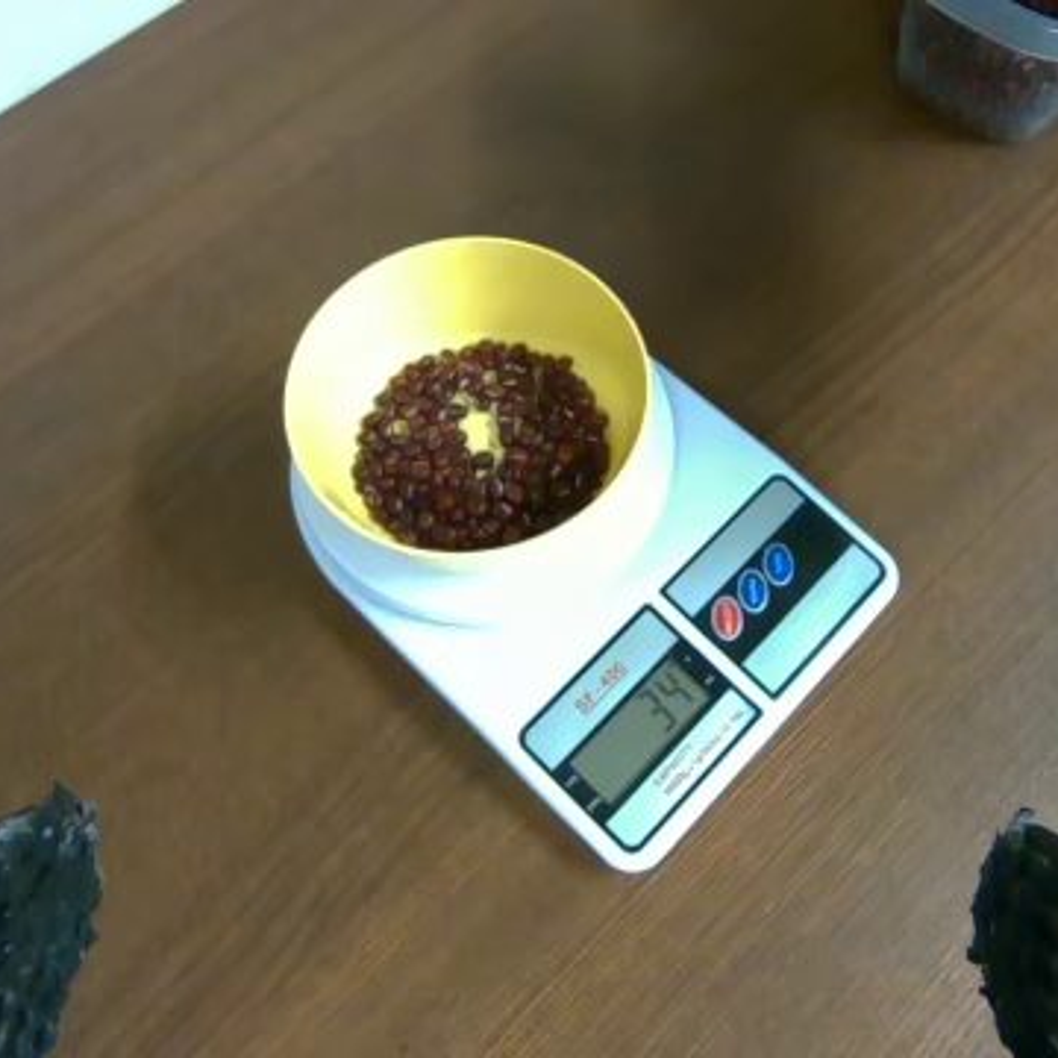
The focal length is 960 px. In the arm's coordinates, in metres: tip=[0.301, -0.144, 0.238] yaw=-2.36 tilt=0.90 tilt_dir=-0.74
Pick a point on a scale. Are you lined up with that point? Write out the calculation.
Scale: pixel (630, 695)
Where the gripper would land if it went straight down: (589, 947)
Offset right in the image ≈ 0.015 m
Offset up in the image ≈ 0.081 m
Image right, in the arm's axes = (cos(yaw), sin(yaw)) = (cos(-2.36), sin(-2.36)) = (-0.710, -0.704)
Image up, in the arm's axes = (-sin(yaw), cos(yaw)) = (0.704, -0.710)
Move = offset right × image right + offset up × image up = 0.015 × (-0.710, -0.704) + 0.081 × (0.704, -0.710) = (0.046, -0.068) m
Goal = tip + move = (0.301, -0.144) + (0.046, -0.068) = (0.347, -0.212) m
Distance to move = √(0.046² + (-0.068)²) = 0.082 m
Lined up (within 0.02 m)? 0.082 ≥ 0.02, so no
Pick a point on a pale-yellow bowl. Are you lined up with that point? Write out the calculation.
Pale-yellow bowl: pixel (462, 292)
Where the gripper would land if it went straight down: (589, 947)
Offset right in the image ≈ -0.043 m
Offset up in the image ≈ 0.217 m
Image right, in the arm's axes = (cos(yaw), sin(yaw)) = (cos(-2.36), sin(-2.36)) = (-0.710, -0.704)
Image up, in the arm's axes = (-sin(yaw), cos(yaw)) = (0.704, -0.710)
Move = offset right × image right + offset up × image up = -0.043 × (-0.710, -0.704) + 0.217 × (0.704, -0.710) = (0.183, -0.124) m
Goal = tip + move = (0.301, -0.144) + (0.183, -0.124) = (0.484, -0.268) m
Distance to move = √(0.183² + (-0.124)²) = 0.221 m
Lined up (within 0.02 m)? 0.221 ≥ 0.02, so no
